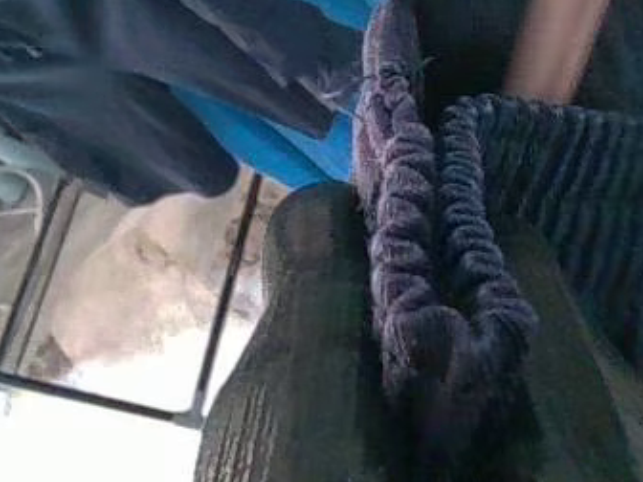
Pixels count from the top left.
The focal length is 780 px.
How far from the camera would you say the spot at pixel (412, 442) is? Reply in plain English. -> It's about 61 millimetres away.
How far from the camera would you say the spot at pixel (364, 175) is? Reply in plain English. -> It's about 83 millimetres away.
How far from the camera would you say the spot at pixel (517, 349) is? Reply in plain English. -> It's about 62 millimetres away.
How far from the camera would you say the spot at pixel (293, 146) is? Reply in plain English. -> It's about 826 millimetres away.
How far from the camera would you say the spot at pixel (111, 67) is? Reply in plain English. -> It's about 674 millimetres away.
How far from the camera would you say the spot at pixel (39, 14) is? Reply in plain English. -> It's about 619 millimetres away.
